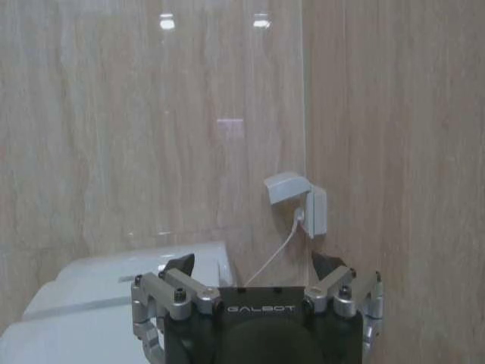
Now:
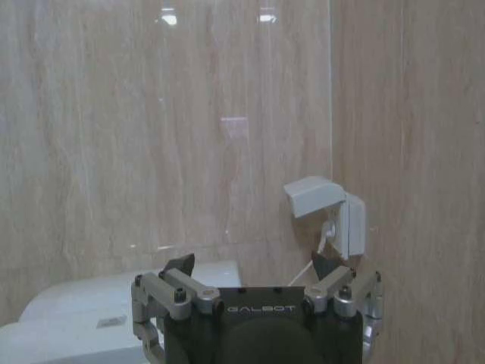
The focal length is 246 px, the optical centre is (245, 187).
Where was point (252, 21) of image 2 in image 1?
[239, 43]
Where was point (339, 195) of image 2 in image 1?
[306, 186]
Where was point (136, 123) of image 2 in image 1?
[142, 129]
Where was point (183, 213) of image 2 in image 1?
[181, 203]
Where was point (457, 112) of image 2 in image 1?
[376, 123]
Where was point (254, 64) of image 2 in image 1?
[240, 79]
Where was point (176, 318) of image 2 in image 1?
on the gripper
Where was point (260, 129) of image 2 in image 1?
[245, 133]
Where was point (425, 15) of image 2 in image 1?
[358, 52]
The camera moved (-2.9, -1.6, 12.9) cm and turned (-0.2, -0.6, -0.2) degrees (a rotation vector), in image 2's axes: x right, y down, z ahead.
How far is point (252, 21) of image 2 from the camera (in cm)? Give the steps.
In image 1: (239, 43)
Lens distortion: small, but non-square pixels can throw off triangulation
Depth: about 59.0 cm
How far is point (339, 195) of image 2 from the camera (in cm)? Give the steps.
In image 1: (306, 186)
Lens distortion: small
With the camera's turn undone = (306, 186) rotated by (0.2, 0.6, 0.2) degrees = (309, 185)
Disparity in x = 309 - 339 = -30 px
Pixels from centre = 309 - 245 = 64 px
Depth = (focal length * move right - pixels from centre * move ahead) / disparity = (246 * (-2.9) - 64 * 12.9) / (-30) = (-713.4 - 825.6) / (-30) = -1539 / (-30) = 51.3 cm
